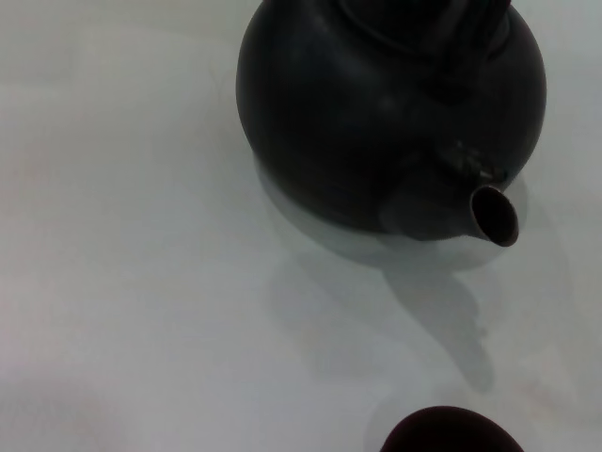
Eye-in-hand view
I'm trying to figure out if pixel [445, 141] or pixel [210, 273] is closer to the camera. Which?
pixel [445, 141]

I'm trying to figure out if pixel [516, 296] or pixel [532, 20] is closer to the camera. Which?
pixel [516, 296]

I need to know: is pixel [463, 330] over 110 mm from the camera?
yes

